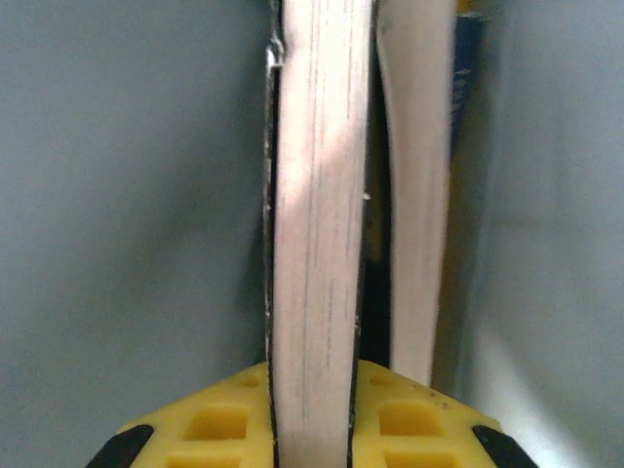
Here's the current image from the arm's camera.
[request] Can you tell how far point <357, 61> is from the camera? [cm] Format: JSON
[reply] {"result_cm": 5.4}
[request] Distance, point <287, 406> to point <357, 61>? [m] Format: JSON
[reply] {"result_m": 0.053}
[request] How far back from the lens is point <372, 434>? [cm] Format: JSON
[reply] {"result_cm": 6.1}
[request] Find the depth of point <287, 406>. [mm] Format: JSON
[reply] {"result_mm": 60}
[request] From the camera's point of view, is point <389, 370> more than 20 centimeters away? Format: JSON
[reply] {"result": false}
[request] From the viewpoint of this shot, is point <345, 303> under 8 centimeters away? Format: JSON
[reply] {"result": true}
